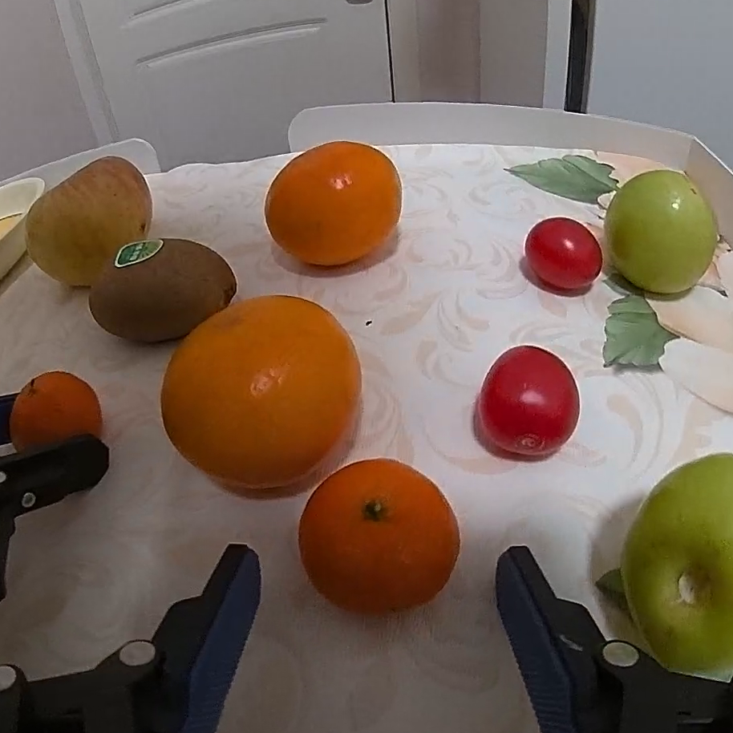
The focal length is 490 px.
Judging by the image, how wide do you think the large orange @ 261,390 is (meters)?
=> Approximately 0.050 m
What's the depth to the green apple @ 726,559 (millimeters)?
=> Approximately 76 mm
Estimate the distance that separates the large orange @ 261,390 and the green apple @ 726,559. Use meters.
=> Approximately 0.109 m
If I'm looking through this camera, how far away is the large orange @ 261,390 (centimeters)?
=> Approximately 11.4 cm
